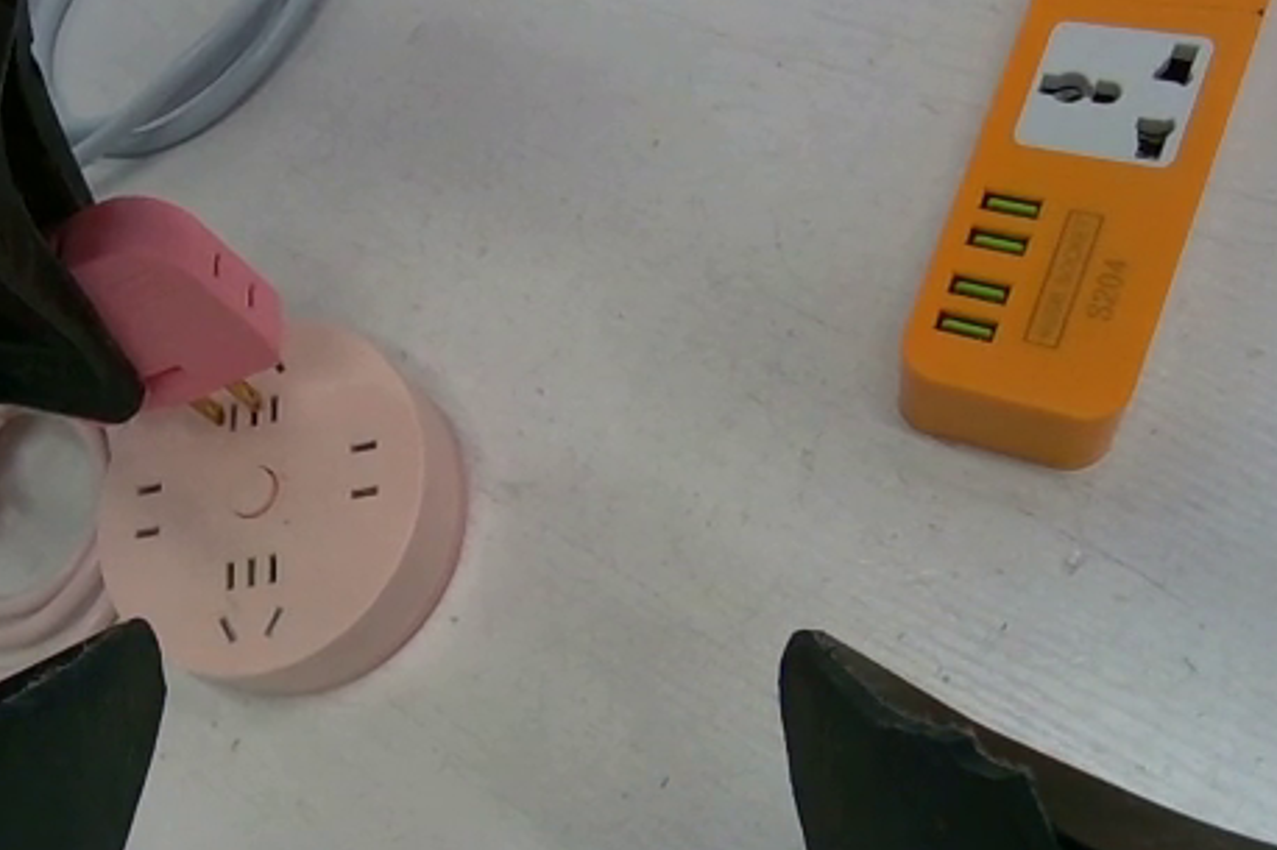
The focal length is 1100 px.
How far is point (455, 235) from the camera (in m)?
0.330
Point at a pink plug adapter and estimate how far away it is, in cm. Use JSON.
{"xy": [182, 302], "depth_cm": 24.4}
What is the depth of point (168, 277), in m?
0.236
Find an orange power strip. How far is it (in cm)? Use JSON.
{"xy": [1030, 330], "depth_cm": 23.6}
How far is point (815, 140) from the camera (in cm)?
30.0
